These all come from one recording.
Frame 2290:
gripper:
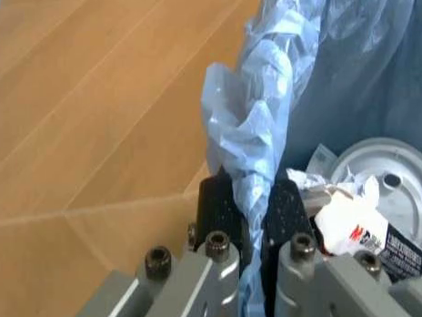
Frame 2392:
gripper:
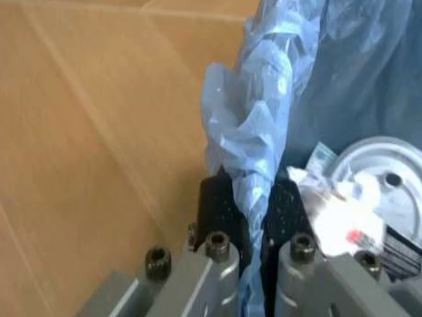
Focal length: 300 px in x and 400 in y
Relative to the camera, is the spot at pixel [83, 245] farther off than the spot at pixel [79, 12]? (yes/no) no
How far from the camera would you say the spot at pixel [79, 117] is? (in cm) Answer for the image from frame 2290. approx. 56.6 centimeters
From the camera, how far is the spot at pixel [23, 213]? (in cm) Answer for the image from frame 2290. approx. 49.7 centimeters
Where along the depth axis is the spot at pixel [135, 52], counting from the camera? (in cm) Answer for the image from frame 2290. approx. 62.3 centimeters
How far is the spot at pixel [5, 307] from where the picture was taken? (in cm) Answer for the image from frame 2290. approx. 44.2 centimeters
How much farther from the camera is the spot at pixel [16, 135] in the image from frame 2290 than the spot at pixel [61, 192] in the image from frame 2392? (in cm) 16.9 centimeters
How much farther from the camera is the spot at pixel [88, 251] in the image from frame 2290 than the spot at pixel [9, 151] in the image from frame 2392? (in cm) 6.7 centimeters
